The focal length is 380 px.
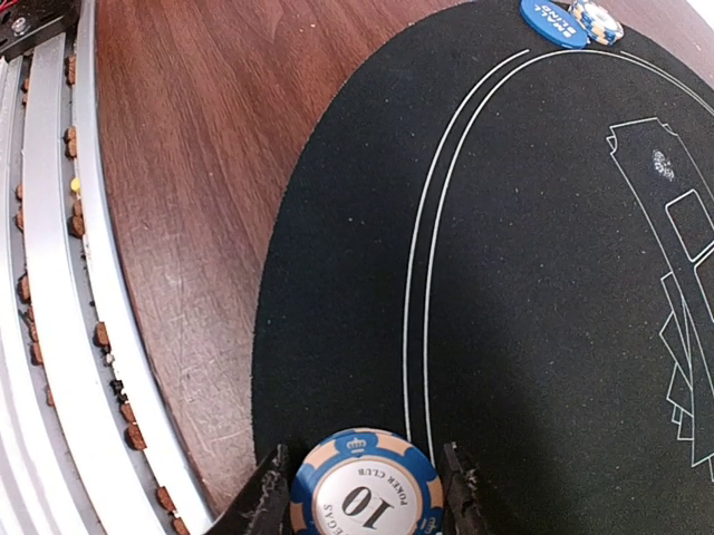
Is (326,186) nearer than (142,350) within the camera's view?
No

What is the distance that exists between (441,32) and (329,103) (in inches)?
3.01

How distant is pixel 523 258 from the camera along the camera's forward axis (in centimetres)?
12.8

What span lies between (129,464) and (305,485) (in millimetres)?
61

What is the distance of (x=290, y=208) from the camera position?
121mm

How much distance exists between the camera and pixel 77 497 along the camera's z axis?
3.27 inches

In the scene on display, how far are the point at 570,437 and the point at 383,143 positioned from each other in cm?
12.7

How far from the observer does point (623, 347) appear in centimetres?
12.3

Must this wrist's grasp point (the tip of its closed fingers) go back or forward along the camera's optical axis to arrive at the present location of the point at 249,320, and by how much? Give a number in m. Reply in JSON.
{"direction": "forward", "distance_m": 0.019}

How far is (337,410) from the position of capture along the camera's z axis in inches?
4.12

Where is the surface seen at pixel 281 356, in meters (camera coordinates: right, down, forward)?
(-0.024, 0.027, 0.107)

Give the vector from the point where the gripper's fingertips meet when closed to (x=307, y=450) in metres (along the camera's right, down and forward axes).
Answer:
(-0.018, -0.001, 0.008)

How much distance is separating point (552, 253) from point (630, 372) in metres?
0.06

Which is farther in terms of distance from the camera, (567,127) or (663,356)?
(567,127)

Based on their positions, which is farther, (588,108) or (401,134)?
(588,108)

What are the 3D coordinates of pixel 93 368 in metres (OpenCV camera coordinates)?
(-0.087, 0.033, 0.098)

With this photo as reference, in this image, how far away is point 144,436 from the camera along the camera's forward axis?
95 millimetres

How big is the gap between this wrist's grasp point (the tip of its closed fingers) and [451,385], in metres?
0.04

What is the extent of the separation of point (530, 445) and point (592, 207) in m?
0.10

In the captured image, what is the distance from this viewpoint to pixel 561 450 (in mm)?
108

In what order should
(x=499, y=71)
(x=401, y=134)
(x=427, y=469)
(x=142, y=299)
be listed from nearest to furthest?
1. (x=427, y=469)
2. (x=142, y=299)
3. (x=401, y=134)
4. (x=499, y=71)

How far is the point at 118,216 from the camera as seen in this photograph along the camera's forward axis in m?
0.12

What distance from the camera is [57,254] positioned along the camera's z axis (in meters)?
0.11

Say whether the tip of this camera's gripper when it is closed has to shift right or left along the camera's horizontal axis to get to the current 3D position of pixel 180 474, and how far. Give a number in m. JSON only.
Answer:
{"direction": "left", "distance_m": 0.057}

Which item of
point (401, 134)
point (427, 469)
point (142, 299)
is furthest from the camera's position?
point (401, 134)

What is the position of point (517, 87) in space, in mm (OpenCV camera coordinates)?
(73, -84, 156)

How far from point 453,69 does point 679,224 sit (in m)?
0.14
